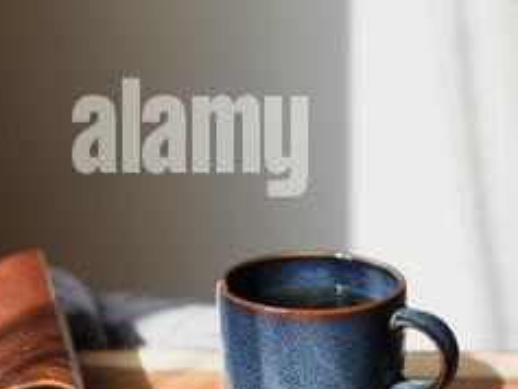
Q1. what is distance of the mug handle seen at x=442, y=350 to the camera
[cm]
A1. 88.8 cm from the camera.

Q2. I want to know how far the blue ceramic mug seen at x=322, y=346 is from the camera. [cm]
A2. 87.5 cm.

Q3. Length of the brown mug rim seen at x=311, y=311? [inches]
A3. 3.6 in or so.

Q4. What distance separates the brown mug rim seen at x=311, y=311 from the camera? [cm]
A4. That's 87.3 cm.

